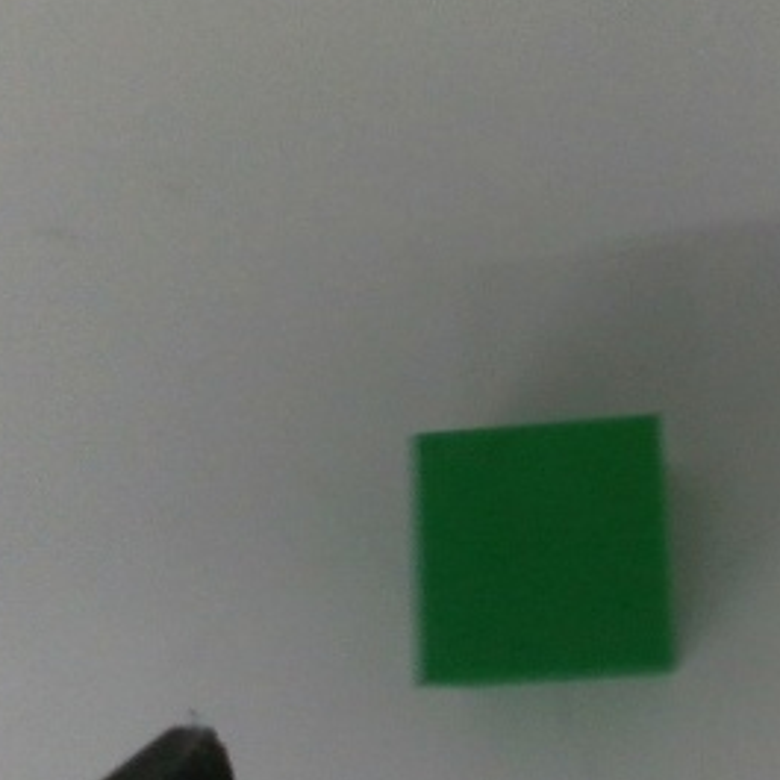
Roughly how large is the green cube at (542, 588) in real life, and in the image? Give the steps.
Actual size ≈ 4.9 cm
Edges: (532, 429), (548, 679)
Apparent size = √((548 - 532)² + (679 - 429)²) = 251 px
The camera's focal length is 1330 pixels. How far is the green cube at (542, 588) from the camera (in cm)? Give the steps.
Depth = focal length · actual size / apparent size = 1330 · 4.9 / 251 = 26.0 cm
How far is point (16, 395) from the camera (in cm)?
32.3
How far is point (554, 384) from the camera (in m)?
0.315
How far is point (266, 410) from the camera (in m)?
0.318
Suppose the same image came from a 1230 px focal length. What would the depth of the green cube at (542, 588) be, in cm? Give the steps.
Depth = focal length · actual size / apparent size = 1230 · 4.9 / 251 = 24.0 cm
